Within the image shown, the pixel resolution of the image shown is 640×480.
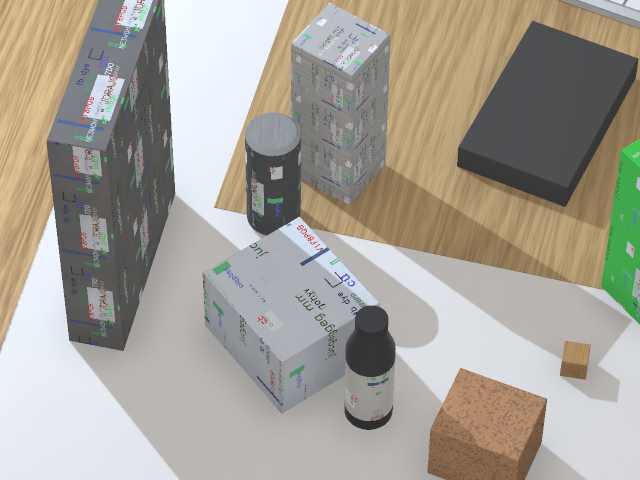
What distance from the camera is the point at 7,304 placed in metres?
3.45

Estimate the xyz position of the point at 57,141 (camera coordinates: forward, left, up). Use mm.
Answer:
(2379, 227, 85)

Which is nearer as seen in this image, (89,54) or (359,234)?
(89,54)

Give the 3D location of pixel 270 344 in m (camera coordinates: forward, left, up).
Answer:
(2.514, 0.045, -0.096)

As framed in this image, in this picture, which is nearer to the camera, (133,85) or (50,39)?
(133,85)

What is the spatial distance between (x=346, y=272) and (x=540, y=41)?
1.292ft

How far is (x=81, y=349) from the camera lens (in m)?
2.62

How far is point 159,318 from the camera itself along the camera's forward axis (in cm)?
263.7

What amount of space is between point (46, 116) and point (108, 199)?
48.38 inches

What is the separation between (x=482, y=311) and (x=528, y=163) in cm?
16.7

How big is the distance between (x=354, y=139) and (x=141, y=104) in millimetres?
254

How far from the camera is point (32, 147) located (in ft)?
11.83

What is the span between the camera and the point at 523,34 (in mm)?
2859

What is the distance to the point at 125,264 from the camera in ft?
8.35

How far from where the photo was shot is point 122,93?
94.98 inches

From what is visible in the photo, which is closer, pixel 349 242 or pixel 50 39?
pixel 349 242

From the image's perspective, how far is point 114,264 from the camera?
8.214 ft
